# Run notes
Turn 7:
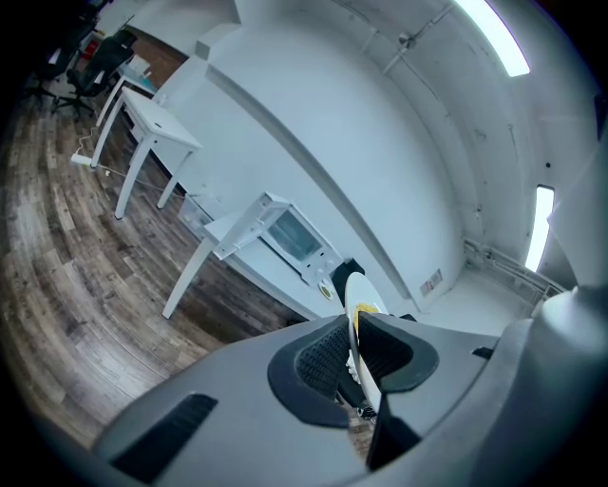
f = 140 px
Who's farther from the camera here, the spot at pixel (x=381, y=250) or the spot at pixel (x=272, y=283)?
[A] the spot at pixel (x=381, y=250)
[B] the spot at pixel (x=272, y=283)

[A] the spot at pixel (x=381, y=250)

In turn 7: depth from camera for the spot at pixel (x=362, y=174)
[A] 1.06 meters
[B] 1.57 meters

[B] 1.57 meters

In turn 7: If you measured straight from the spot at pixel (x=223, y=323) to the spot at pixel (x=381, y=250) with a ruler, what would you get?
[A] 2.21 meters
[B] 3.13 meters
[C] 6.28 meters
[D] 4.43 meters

[A] 2.21 meters

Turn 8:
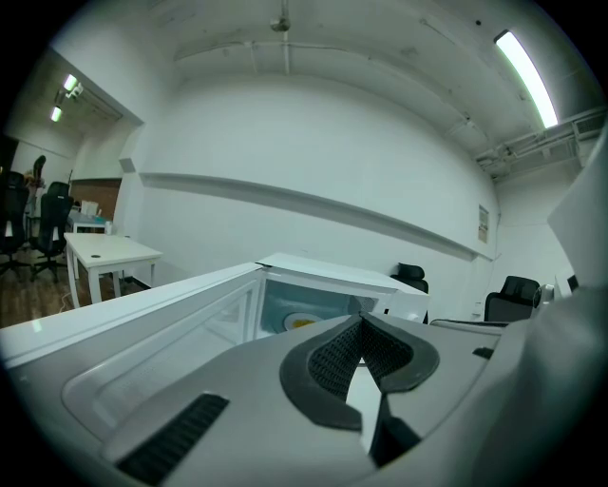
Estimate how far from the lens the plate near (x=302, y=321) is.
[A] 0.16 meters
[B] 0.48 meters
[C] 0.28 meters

[B] 0.48 meters

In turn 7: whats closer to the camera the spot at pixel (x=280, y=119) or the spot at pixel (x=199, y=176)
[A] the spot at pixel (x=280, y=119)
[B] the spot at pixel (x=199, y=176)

[A] the spot at pixel (x=280, y=119)

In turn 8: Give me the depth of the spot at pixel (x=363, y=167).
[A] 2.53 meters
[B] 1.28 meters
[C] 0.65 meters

[B] 1.28 meters

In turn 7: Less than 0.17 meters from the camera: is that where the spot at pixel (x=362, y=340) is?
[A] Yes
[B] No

[A] Yes

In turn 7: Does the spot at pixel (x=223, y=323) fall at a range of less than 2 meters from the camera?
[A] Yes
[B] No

[A] Yes

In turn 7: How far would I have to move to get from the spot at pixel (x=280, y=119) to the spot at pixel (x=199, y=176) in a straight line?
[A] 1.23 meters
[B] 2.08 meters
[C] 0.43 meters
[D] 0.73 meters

[A] 1.23 meters

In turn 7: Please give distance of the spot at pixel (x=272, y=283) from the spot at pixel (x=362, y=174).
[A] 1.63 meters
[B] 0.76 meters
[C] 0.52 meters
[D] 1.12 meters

[A] 1.63 meters

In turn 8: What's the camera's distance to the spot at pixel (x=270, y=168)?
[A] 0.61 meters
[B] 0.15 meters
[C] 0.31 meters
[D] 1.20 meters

[D] 1.20 meters

